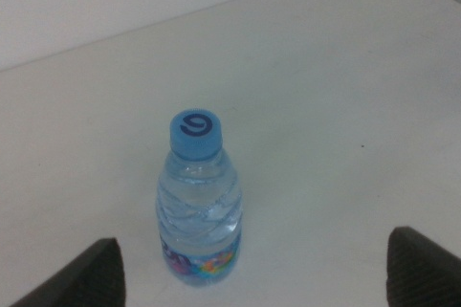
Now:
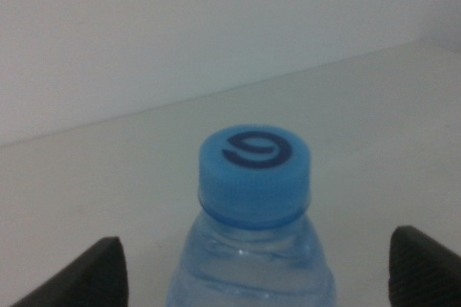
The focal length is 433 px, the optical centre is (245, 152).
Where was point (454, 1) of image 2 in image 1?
out of view
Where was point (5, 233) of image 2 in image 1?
[39, 142]
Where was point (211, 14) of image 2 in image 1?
out of view
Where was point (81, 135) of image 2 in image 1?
[79, 57]
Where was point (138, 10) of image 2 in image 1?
out of view
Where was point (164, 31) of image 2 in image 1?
out of view
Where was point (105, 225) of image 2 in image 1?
[109, 135]
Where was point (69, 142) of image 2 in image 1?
[70, 64]
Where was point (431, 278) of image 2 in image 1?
on the gripper
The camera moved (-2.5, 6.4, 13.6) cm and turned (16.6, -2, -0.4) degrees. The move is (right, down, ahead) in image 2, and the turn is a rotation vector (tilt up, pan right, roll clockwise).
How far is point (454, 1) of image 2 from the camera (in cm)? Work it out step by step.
Match in image 1: out of view, so can't triangulate
Depth: about 73.1 cm
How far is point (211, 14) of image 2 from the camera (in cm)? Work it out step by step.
Match in image 1: out of view, so can't triangulate
Depth: about 50.2 cm
